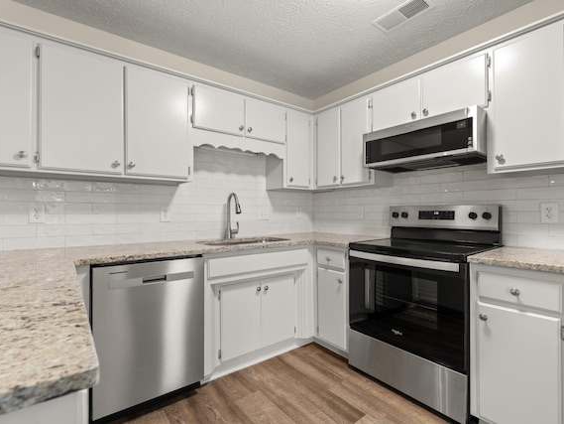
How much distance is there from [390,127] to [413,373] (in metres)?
1.67

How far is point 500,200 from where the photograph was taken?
6.97 ft

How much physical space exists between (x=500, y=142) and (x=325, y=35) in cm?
138

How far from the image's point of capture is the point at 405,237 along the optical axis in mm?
2586

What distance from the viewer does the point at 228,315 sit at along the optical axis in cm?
226

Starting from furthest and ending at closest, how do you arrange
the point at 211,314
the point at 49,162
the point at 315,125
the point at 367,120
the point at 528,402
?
1. the point at 315,125
2. the point at 367,120
3. the point at 211,314
4. the point at 49,162
5. the point at 528,402

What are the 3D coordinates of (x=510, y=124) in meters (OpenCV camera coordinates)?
(1.33, -0.50, 1.83)

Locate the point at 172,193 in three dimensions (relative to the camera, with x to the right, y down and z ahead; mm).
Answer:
(-900, -155, 2576)

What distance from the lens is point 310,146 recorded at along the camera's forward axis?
10.3ft

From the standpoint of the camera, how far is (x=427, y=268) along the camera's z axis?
1837mm

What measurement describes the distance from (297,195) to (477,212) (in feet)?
5.68

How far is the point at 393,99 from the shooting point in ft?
7.90

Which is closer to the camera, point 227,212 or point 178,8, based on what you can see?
point 178,8

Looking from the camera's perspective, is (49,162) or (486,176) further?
(486,176)

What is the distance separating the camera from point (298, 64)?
2717mm

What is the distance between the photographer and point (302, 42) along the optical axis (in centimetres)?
238

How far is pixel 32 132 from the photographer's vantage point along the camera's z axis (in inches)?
69.8

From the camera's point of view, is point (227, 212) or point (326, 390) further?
point (227, 212)

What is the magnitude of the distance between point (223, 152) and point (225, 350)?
1.65 metres

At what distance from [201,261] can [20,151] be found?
3.89 ft

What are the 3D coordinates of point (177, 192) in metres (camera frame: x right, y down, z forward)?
(-0.87, -0.17, 2.60)

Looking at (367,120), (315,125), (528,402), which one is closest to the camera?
(528,402)

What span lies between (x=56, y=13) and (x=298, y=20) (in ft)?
5.25
